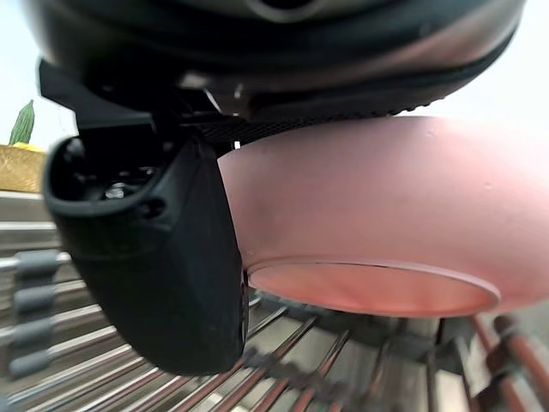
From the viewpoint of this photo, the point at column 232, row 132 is 0.081 m away.
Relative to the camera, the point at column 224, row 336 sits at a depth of 0.067 m.
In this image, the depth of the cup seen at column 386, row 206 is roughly 0.070 m.
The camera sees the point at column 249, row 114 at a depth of 0.064 m.
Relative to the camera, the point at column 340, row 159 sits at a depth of 0.066 m.
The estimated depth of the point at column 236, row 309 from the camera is 0.074 m.
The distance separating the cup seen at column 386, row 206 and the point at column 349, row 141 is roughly 0.020 m.
